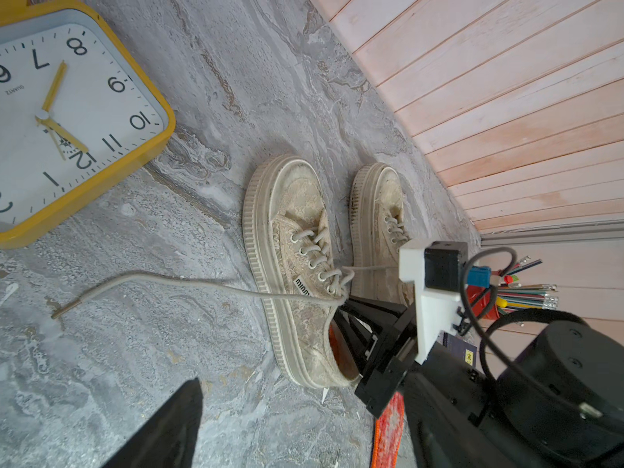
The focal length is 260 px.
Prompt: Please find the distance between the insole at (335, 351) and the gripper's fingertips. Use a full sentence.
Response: From the fingertips, the distance to the insole at (335, 351) comes to 188mm.

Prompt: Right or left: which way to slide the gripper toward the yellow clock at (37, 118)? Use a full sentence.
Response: Compared with the jaws, the yellow clock at (37, 118) is off to the left.

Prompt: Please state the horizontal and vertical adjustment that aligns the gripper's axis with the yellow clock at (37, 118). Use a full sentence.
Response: To center the yellow clock at (37, 118) on the tool axis, the gripper moves 171mm to the left and 77mm up.

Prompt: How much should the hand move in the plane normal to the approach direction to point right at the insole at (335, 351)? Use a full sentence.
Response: Aligning the claw with the insole at (335, 351) in the end effector's frame takes 33mm to the right and 131mm down.

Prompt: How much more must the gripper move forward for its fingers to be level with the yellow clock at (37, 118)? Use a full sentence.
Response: The approach depth from the fingertips to the yellow clock at (37, 118) is about 121mm.

